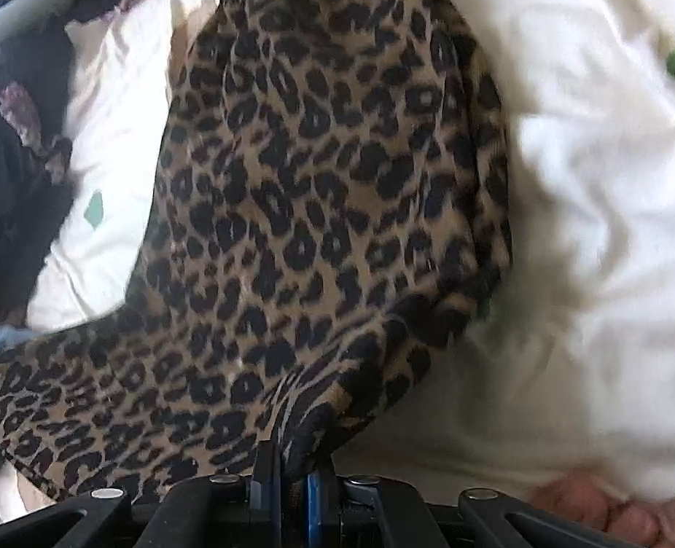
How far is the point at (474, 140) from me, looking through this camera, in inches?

9.4 inches

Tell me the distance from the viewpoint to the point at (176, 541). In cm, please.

6.8 centimetres

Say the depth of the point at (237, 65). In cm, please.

35.0 centimetres

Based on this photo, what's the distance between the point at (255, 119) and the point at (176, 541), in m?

0.297 metres

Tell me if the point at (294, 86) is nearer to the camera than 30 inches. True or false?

true

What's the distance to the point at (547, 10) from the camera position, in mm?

237 millimetres

